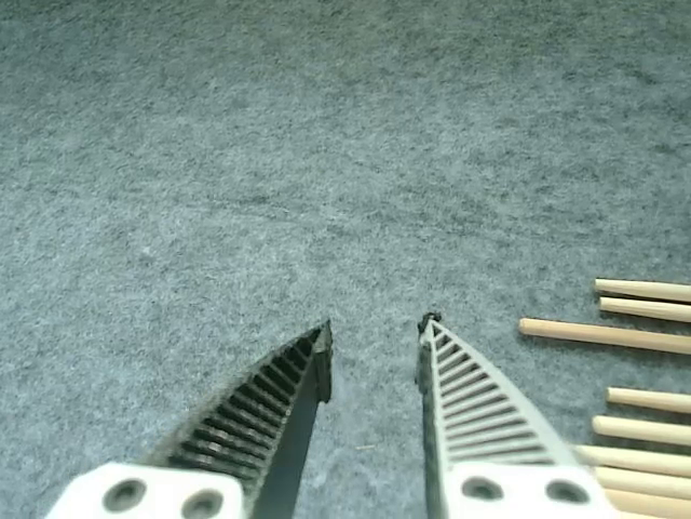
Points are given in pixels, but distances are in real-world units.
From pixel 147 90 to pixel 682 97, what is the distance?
27.3 centimetres

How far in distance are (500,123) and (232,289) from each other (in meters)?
0.141

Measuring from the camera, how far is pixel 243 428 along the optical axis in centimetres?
9.1

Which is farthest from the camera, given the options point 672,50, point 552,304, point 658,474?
point 672,50

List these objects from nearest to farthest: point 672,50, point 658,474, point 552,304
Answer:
point 658,474
point 552,304
point 672,50

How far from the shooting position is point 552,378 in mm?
166

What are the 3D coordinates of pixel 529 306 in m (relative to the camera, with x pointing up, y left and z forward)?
(-0.018, -0.067, 0.180)

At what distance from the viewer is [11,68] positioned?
32.2 cm

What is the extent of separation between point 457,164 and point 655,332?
0.330 ft

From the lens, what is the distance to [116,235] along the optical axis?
23.4 cm

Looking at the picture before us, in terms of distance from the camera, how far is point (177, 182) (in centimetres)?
24.4

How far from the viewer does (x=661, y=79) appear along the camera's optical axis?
219 millimetres

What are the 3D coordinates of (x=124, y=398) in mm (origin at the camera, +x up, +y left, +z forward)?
(-55, 87, 192)

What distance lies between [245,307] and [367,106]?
0.387ft

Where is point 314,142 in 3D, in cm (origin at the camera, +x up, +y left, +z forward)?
(5.7, 1.6, 24.0)

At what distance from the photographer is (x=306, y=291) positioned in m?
0.200

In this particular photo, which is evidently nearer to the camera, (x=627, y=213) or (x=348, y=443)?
(x=348, y=443)

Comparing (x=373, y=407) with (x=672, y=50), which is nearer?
(x=373, y=407)

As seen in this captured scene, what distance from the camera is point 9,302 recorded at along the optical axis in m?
0.226

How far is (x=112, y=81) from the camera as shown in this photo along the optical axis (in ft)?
0.964

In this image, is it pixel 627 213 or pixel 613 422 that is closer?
pixel 613 422

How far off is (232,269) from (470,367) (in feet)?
0.431

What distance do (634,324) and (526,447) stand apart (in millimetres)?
112
